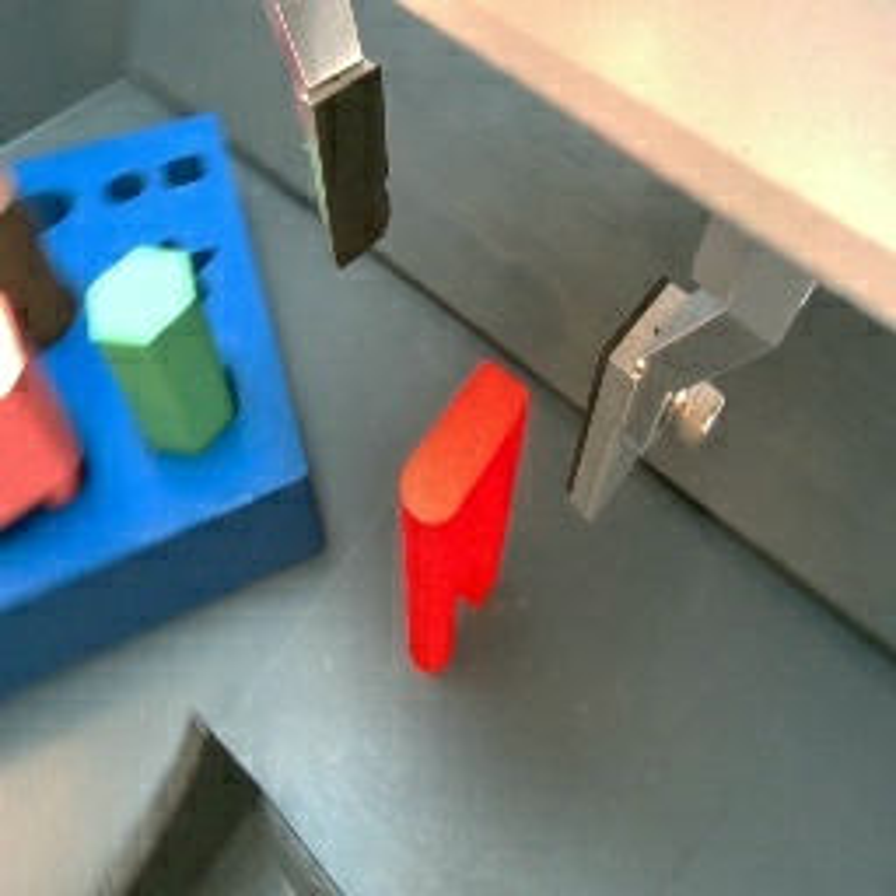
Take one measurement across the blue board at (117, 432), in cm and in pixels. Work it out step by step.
Physical span ≈ 22.8 cm
Endpoints: (49, 158), (163, 616)
Apparent span = √((163 - 49)² + (616 - 158)²) = 472 px
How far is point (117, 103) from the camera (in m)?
0.444
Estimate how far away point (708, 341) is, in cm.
9.4
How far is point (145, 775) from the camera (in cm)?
22.2
